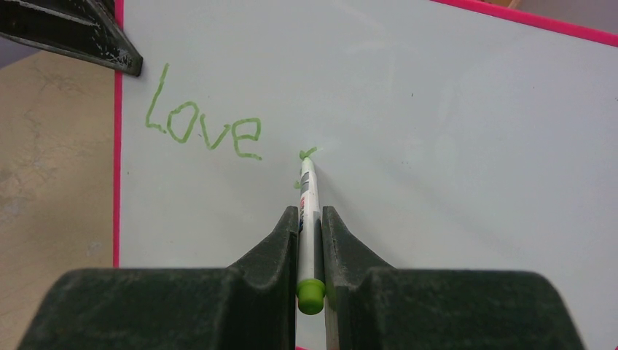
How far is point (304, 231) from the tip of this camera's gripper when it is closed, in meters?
0.03

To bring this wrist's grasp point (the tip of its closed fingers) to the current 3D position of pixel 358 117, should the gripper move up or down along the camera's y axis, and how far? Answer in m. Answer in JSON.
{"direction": "up", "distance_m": 0.057}

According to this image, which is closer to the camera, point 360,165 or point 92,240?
point 360,165

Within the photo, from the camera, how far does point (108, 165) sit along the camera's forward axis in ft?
1.30

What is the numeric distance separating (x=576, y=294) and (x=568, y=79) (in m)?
0.15

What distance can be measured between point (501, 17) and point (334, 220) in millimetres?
158

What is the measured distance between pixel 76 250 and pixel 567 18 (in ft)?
2.11

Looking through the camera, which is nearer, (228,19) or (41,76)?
(228,19)

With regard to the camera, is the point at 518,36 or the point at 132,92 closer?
the point at 518,36

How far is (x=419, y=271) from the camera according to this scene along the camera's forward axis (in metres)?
0.04

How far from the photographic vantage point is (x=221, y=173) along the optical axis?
236 mm

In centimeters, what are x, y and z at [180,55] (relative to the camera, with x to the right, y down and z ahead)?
(-9.1, -8.4, 21.3)

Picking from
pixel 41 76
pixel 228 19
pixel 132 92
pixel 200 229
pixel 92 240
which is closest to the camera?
pixel 228 19

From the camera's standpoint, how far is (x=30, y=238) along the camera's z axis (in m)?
0.34

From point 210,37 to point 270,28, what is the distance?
0.133ft

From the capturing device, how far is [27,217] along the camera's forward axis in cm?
35.2

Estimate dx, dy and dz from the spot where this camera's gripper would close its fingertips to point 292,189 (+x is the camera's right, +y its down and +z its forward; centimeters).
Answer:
(-1.5, -0.9, 8.3)

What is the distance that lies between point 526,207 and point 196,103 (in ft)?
0.78

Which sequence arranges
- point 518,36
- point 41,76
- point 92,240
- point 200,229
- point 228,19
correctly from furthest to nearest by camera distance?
point 41,76
point 92,240
point 200,229
point 228,19
point 518,36

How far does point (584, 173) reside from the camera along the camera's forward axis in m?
0.20

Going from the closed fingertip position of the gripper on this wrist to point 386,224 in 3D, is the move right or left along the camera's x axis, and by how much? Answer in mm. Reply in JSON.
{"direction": "right", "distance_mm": 54}

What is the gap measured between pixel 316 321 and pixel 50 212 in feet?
1.07

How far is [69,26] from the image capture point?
0.20 m

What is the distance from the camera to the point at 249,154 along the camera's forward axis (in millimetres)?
228

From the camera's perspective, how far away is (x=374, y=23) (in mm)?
190

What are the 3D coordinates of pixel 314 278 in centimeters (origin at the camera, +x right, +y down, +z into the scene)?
(0.0, 3.0, 9.5)

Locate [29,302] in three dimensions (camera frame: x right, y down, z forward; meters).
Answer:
(-0.282, 0.120, 0.309)
